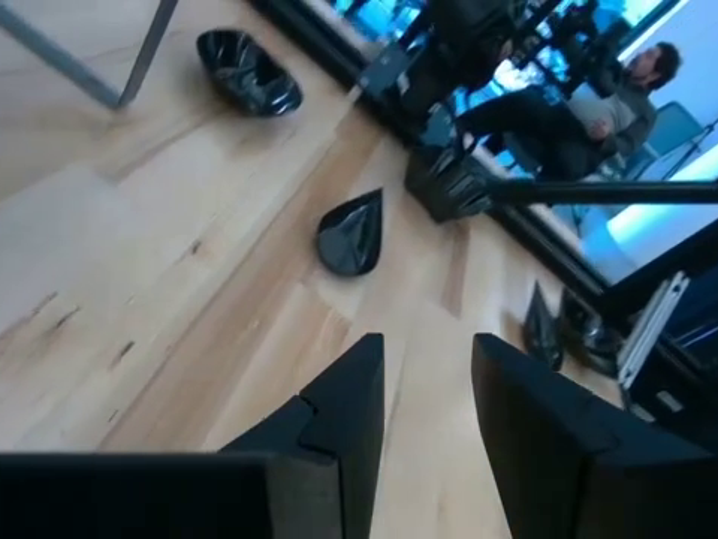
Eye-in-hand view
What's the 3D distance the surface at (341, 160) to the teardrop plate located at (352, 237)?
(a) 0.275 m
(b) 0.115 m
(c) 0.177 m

b

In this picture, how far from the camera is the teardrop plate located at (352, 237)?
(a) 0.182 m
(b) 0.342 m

b

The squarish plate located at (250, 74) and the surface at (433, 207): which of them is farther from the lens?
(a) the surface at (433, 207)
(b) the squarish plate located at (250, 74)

a

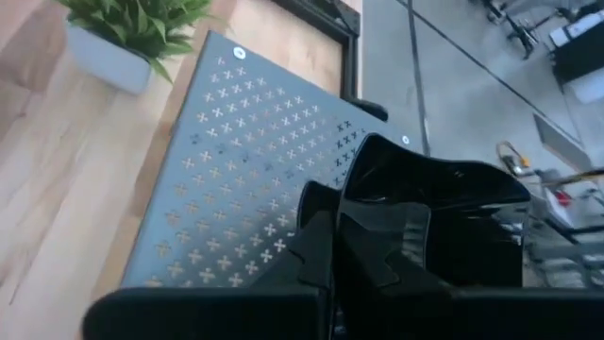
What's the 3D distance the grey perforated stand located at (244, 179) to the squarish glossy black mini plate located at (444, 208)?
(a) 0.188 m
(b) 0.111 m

b

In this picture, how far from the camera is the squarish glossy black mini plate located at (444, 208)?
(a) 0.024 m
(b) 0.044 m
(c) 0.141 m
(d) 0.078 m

c

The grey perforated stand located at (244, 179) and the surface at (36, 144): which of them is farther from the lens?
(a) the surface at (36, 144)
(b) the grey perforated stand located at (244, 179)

a

